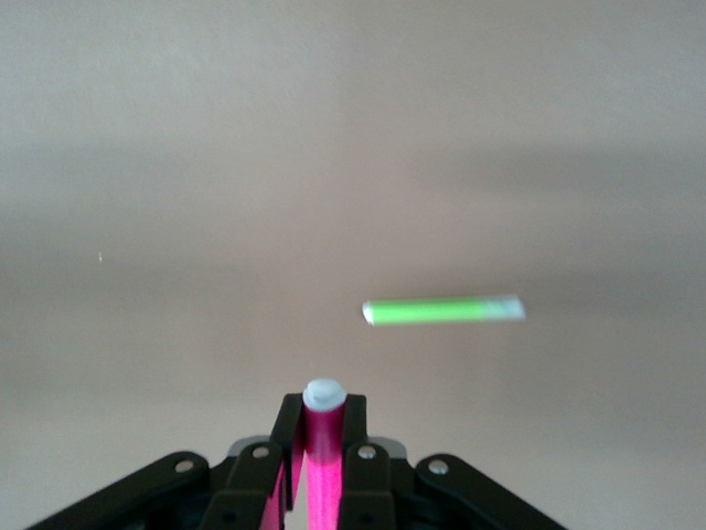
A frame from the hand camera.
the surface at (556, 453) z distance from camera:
16.6 in.
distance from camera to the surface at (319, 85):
12.6 in.
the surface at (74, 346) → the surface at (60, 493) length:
8.5 in.
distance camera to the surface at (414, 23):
11.8 in.
